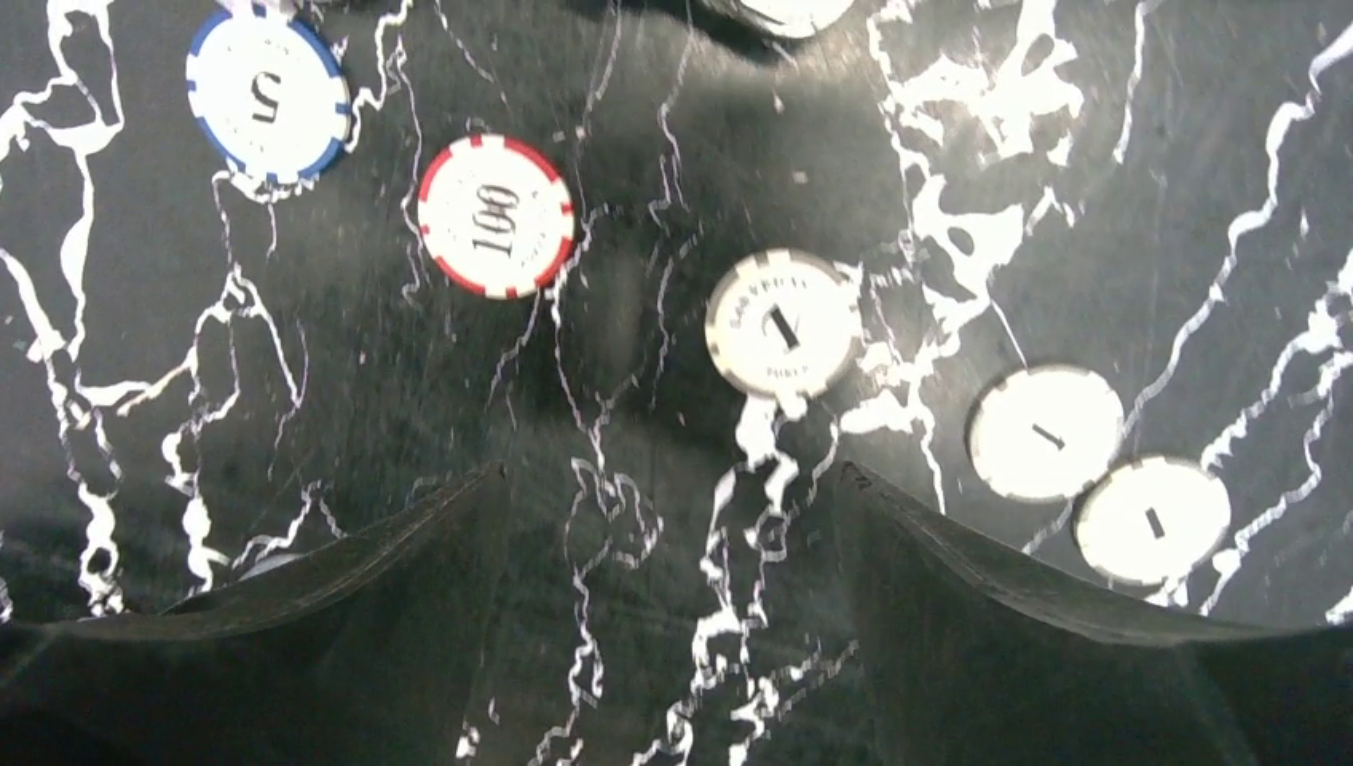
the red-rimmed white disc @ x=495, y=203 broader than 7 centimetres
No.
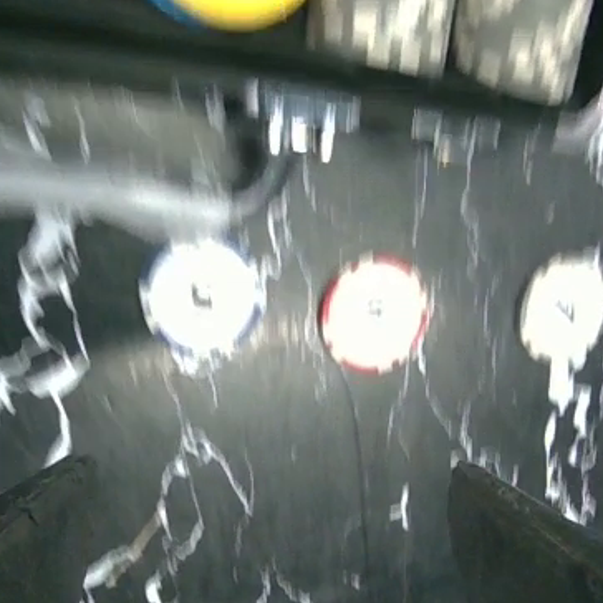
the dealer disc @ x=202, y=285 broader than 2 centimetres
Yes.
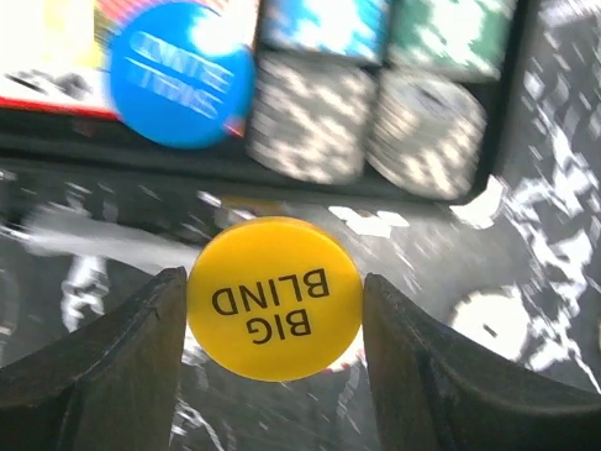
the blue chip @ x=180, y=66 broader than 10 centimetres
No.
